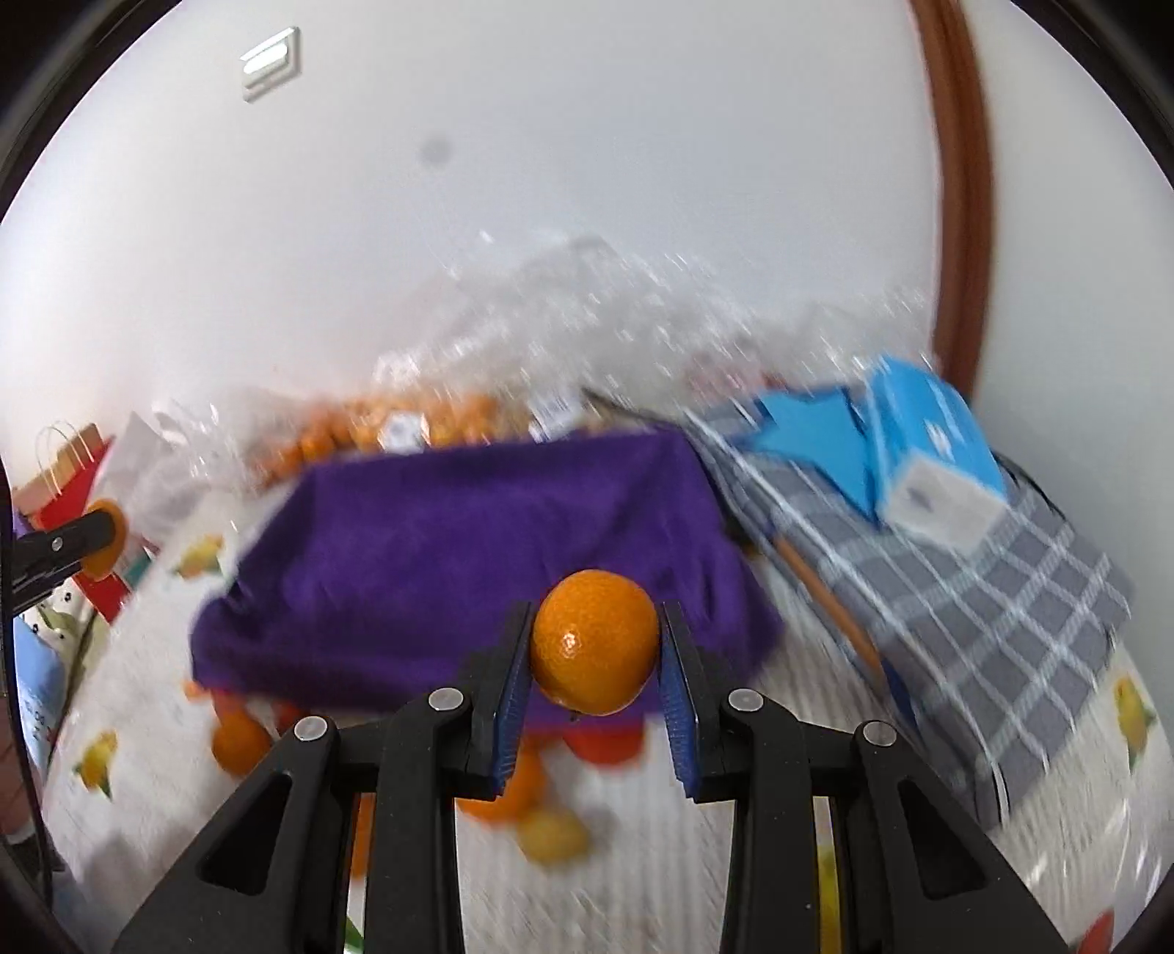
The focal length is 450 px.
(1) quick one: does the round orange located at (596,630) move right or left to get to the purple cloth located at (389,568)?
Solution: Left.
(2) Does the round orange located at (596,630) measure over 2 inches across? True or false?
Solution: False.
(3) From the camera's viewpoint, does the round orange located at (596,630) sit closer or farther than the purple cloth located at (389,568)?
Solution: Closer.
